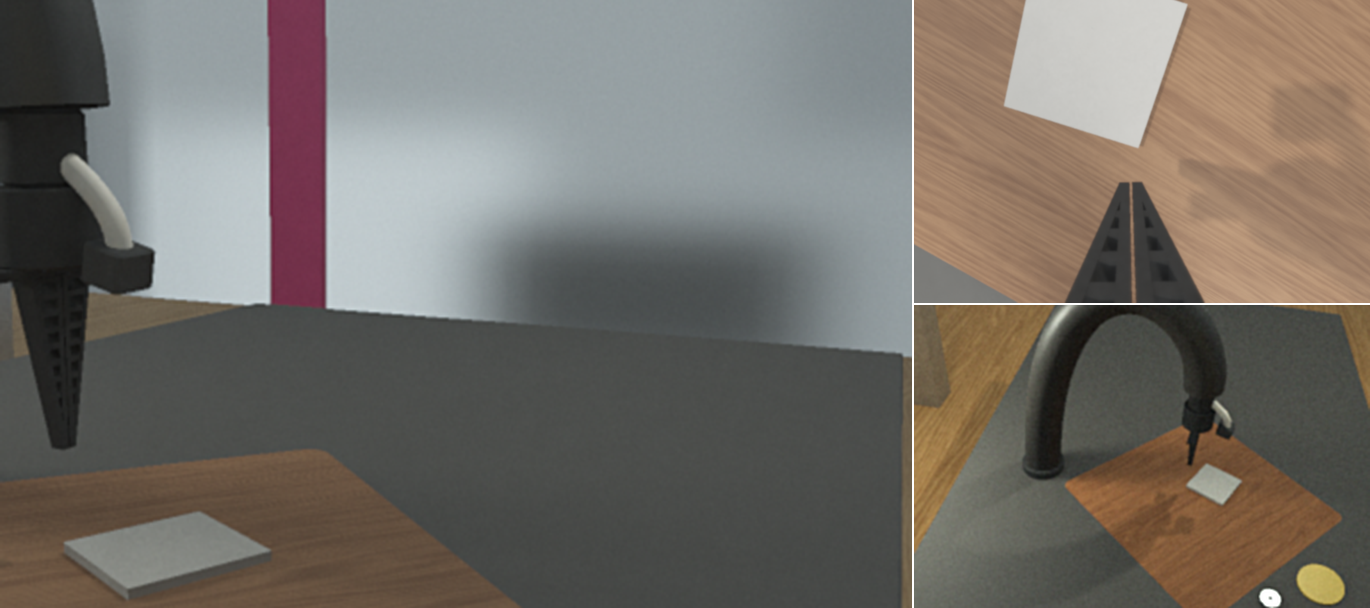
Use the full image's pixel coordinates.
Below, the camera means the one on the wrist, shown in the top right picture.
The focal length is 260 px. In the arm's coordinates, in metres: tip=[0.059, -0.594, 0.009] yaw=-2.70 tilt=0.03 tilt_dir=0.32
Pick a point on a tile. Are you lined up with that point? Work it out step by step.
Tile: at (1091, 51)
Where the gripper would land: (1132, 146)
Offset right in the image ~ -0.023 m
Offset up in the image ~ 0.062 m
Image right, in the arm's axes = (cos(yaw), sin(yaw)) = (cos(-2.70), sin(-2.70)) = (-0.904, -0.427)
Image up, in the arm's axes = (-sin(yaw), cos(yaw)) = (0.427, -0.904)
Move = offset right * image right + offset up * image up = -0.023 * (-0.904, -0.427) + 0.062 * (0.427, -0.904) = (0.047, -0.046) m
Goal = tip + move = (0.059, -0.594) + (0.047, -0.046) = (0.106, -0.640) m
Length of the move = sqrt(0.047**2 + (-0.046)**2) = 0.066 m
Lined up (within 0.02 m)? 0.066 >= 0.02, so no
